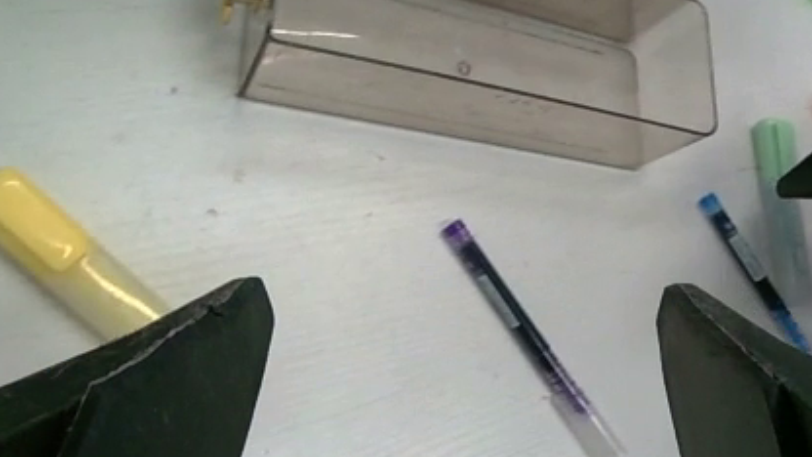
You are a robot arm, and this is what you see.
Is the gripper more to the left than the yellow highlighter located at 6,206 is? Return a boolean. false
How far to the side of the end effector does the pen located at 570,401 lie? My estimate is 4.5 cm right.
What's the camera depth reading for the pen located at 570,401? Approximately 37.5 cm.
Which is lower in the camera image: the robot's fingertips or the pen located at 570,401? The pen located at 570,401 is lower in the camera image.
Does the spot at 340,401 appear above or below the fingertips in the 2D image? The spot at 340,401 appears below the fingertips in the 2D image.
